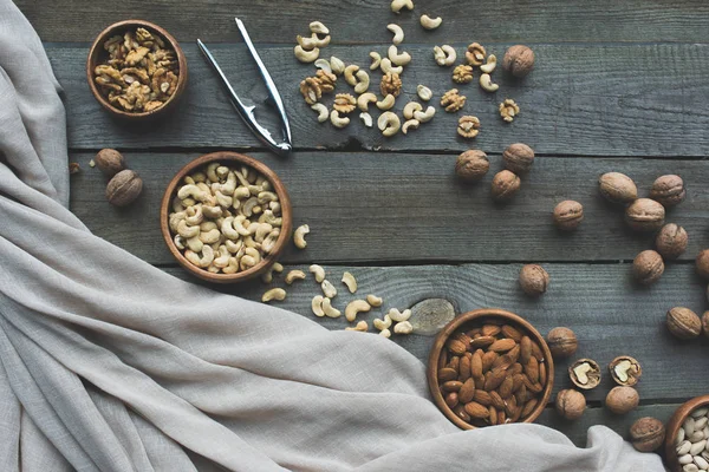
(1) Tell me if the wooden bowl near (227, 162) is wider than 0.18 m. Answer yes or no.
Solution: no
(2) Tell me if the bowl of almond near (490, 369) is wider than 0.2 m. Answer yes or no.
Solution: no
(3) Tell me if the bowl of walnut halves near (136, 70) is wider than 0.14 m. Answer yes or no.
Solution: no
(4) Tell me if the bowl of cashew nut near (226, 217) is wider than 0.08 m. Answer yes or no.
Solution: yes
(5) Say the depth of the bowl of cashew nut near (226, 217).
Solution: 1201 mm
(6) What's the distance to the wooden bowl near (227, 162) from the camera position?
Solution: 1202 mm
